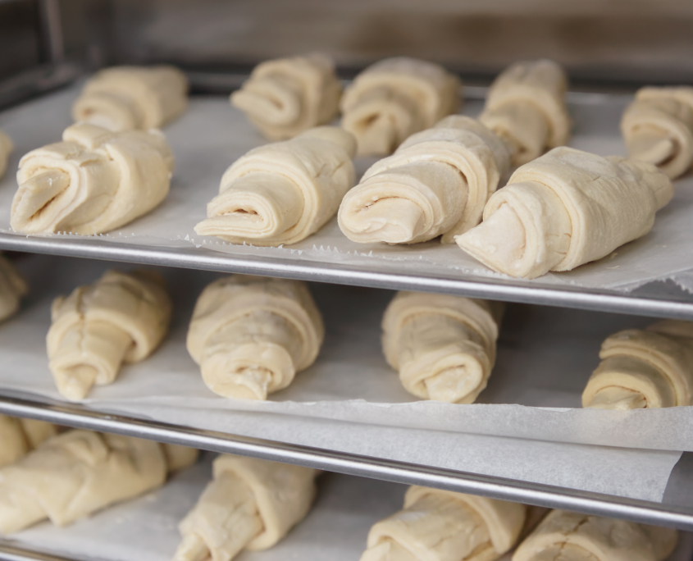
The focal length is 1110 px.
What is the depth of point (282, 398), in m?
0.632
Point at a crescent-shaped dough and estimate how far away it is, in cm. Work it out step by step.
Position in the image: (567, 212)
Edges: (460, 247), (667, 178)
Span in the image = sqrt((667 - 460)**2 + (247 - 178)**2) = 218 px
Real span ~ 10.5 cm
Distance = focal length * real span / span in the image = 1110 * 10.5 / 218 = 53.5 cm
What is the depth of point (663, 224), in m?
0.606
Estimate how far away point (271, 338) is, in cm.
62.9
